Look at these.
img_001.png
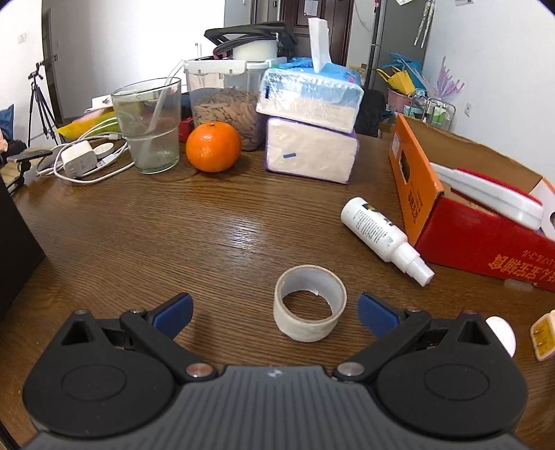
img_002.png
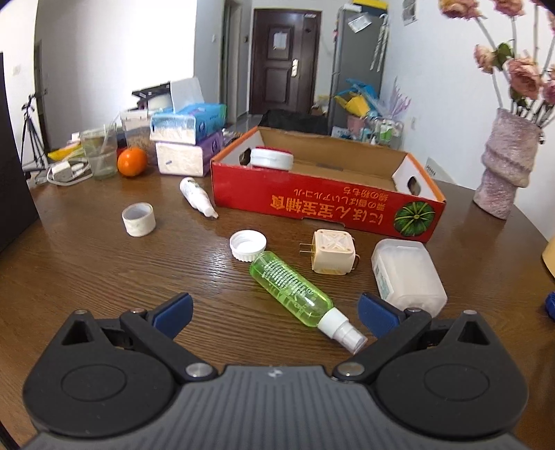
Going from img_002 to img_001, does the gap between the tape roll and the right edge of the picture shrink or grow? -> shrink
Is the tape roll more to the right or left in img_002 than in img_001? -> left
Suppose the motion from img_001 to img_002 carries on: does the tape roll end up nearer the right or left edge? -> left
